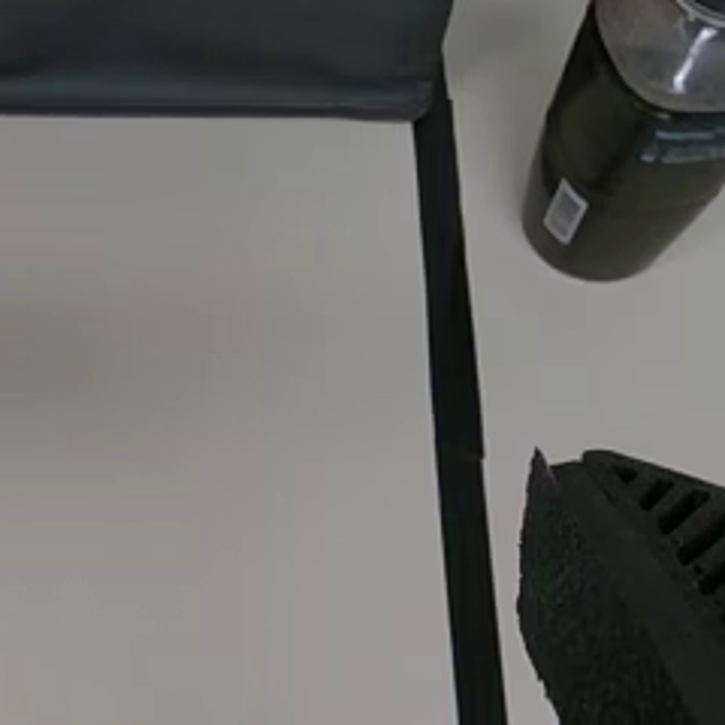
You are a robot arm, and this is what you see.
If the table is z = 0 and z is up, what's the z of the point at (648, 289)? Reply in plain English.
Relative to the table, the height of the point at (648, 289) is 0.0 cm.

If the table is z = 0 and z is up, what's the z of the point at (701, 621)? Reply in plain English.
Measured up from the table, the point at (701, 621) is at 35.2 cm.

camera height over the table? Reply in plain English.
The camera is 43.5 cm above the table.

